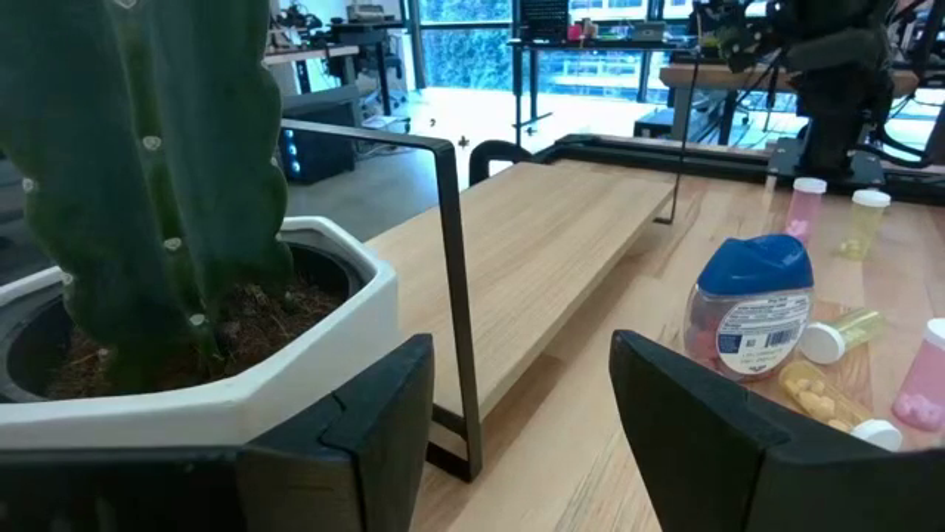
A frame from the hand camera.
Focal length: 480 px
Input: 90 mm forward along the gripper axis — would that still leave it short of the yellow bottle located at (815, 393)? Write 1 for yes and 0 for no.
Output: 1
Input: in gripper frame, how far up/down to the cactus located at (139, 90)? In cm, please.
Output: Up: 5.7 cm
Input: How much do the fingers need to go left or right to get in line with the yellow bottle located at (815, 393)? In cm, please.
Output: Right: 19.6 cm
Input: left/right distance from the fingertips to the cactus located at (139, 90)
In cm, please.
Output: Left: 8.9 cm
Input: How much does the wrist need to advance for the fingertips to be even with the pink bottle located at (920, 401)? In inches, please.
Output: 5.4 in
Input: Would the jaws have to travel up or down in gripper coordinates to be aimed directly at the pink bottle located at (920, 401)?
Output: Down
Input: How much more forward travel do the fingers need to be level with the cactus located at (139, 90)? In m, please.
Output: 0.022 m
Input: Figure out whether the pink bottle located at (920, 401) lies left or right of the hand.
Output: Right
